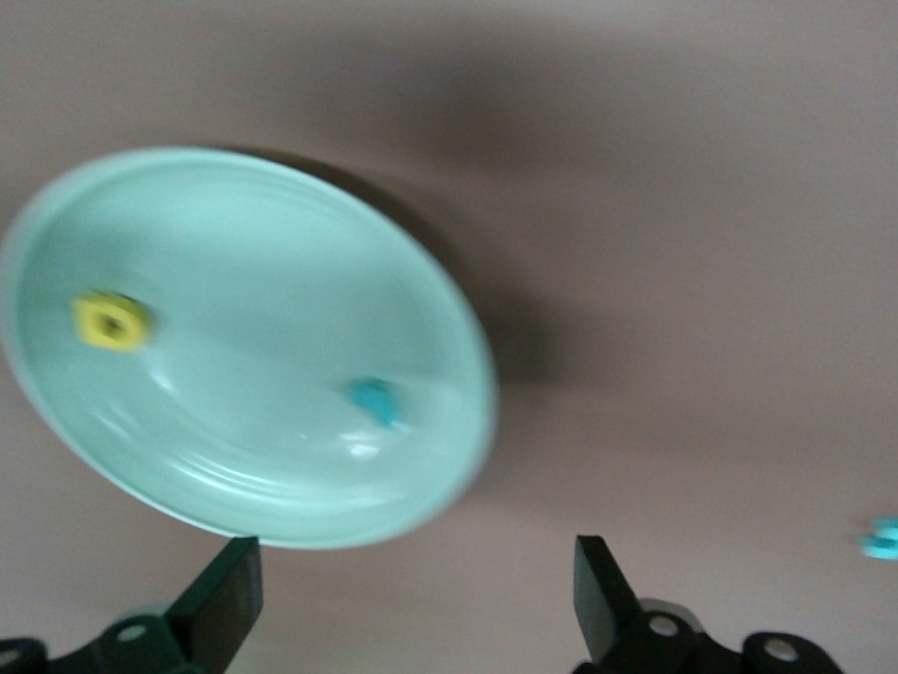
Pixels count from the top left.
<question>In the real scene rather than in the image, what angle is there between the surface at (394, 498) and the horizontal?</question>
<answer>50 deg</answer>
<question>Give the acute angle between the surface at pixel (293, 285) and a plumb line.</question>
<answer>88 deg</answer>
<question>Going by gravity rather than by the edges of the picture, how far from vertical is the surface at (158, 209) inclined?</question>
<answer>65 deg</answer>
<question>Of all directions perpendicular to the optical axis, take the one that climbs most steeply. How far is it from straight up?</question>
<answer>57 deg</answer>
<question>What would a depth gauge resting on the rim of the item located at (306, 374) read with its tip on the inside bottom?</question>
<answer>0.9 inches</answer>
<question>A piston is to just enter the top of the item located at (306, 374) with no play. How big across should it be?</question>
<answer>7.5 inches</answer>
